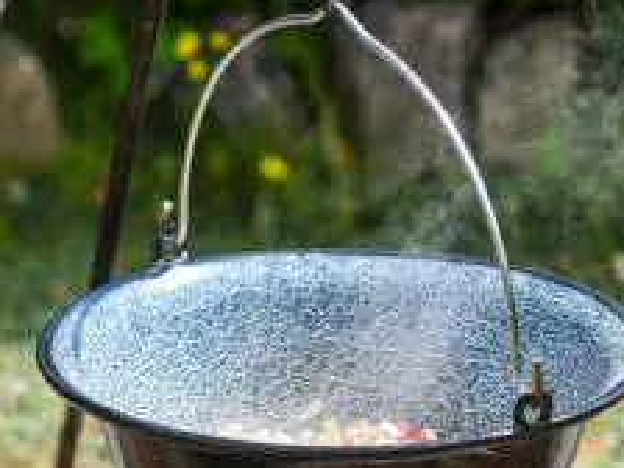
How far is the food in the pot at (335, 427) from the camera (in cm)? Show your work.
Opposite edges: (225, 425), (437, 432)
Actual span ~ 29.5 cm
Span in pixels = sqrt((437 - 225)**2 + (432 - 425)**2) = 212 px
Focal length ~ 1770 px
Distance from the camera = focal length * actual span / span in pixels = 1770 * 29.5 / 212 = 246.3 cm
